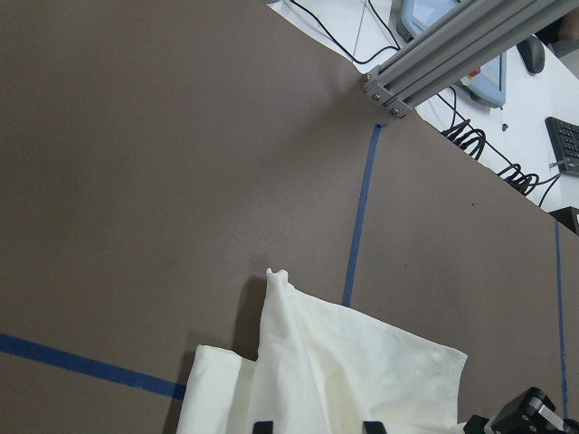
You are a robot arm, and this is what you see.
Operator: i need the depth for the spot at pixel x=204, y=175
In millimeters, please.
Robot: 371 mm.
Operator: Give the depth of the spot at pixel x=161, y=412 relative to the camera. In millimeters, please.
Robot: Estimated at 300 mm.
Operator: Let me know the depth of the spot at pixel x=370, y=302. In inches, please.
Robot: I'd say 17.1 in.
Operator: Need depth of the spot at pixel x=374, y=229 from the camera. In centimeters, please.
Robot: The spot at pixel x=374, y=229 sits about 46.6 cm away.
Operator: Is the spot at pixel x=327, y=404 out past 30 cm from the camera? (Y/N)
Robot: Y
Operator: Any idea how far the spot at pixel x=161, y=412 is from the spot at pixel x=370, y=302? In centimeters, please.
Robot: Just about 22.6 cm.
